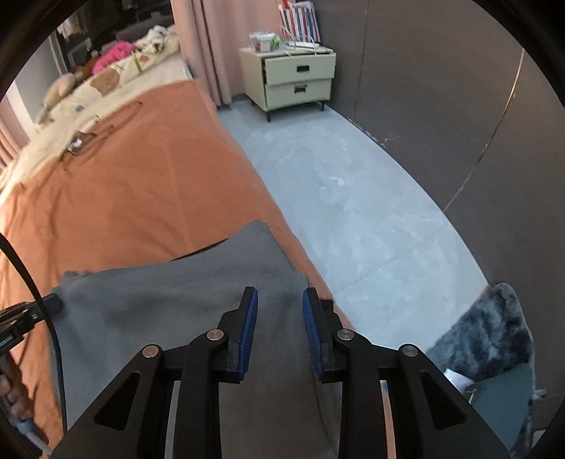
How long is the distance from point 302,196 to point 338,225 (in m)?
0.219

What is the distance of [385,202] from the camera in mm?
944

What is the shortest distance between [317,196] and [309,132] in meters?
0.541

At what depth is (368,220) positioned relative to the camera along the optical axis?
0.899 m

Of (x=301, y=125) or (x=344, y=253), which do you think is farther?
(x=301, y=125)

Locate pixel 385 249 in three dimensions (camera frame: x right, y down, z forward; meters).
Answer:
(0.408, 0.044, 0.828)

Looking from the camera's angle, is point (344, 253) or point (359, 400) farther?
point (344, 253)

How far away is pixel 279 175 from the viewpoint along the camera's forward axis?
1085 millimetres

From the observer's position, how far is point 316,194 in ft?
3.280

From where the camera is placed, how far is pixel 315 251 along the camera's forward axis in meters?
0.849

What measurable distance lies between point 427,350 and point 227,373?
0.849 metres

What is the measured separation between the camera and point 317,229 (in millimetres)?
901

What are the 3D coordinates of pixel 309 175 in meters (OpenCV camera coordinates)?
(0.132, -0.303, 1.065)

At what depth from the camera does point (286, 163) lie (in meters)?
1.130

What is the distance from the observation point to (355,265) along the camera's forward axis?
79.9 cm

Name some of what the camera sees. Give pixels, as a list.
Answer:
- pale green two-drawer nightstand [293, 81]

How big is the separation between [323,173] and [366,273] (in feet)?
1.763
